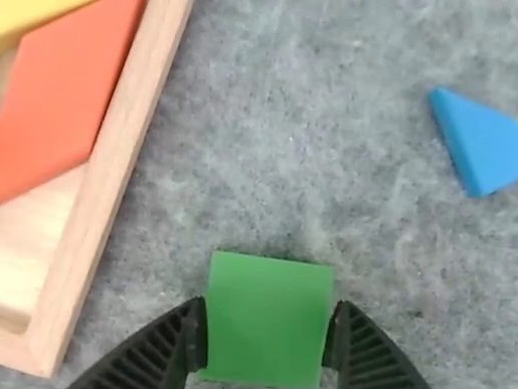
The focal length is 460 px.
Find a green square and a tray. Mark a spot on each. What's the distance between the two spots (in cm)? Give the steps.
Green square: at (269, 302), depth ≈ 12.9 cm
Tray: at (111, 170), depth ≈ 12.8 cm
Difference in the image plane ≈ 5.8 cm
Depth difference = 12.9 - 12.8 = 0.1 cm
Total distance = √(difference in the image plane² + depth difference²) = √(5.8² + 0.1²) = 5.8 cm
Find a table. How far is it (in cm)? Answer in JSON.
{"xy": [333, 120], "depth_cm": 14.1}
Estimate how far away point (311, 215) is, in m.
0.140
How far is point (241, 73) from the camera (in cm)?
13.9
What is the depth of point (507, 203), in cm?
14.4
